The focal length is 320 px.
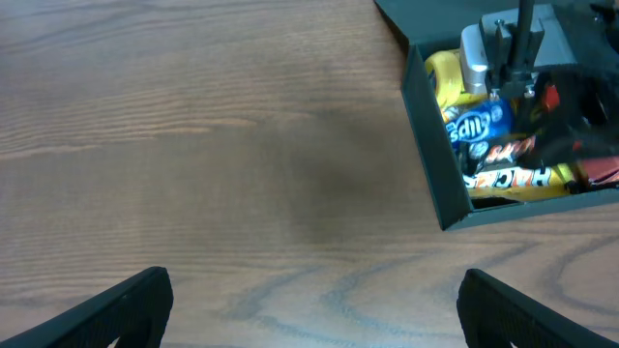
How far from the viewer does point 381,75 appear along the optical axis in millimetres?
402

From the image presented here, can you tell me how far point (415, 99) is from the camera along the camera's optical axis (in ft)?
1.124

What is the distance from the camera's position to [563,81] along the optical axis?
0.646 feet

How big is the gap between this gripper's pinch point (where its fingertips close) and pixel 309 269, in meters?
0.247

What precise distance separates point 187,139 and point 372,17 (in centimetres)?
30.3

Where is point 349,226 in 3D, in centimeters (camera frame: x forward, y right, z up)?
(34.2, 4.1, -5.6)

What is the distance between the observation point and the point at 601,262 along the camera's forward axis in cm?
30.1

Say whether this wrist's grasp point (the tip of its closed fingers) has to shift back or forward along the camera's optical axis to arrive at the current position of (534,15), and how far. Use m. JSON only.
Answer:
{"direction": "forward", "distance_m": 0.101}

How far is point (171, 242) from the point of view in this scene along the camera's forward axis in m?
0.363

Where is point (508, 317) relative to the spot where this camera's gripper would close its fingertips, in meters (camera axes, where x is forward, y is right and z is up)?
(-0.024, 0.046, 0.001)

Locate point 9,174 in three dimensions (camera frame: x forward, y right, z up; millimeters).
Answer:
(425, -414, 1)

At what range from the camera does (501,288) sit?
0.078m

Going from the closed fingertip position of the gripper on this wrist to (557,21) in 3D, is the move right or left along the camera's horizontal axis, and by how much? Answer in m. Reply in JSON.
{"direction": "right", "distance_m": 0.156}

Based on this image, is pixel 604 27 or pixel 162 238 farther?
pixel 162 238

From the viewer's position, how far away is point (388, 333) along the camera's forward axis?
11.97 inches

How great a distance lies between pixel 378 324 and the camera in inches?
12.10

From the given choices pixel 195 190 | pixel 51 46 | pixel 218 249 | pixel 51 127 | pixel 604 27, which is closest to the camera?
pixel 604 27

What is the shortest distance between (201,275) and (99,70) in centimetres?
35.7

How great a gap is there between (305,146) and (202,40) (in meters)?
0.239

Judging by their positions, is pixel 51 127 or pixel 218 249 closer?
pixel 218 249

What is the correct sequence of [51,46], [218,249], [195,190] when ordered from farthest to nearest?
[51,46], [195,190], [218,249]

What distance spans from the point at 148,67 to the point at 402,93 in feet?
1.192

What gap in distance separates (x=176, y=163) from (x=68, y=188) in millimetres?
151

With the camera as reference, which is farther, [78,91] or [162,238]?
[78,91]

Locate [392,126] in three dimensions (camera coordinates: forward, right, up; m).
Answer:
(0.377, 0.096, 0.058)

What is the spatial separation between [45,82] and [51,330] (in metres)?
0.573

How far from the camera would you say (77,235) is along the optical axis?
38.1cm
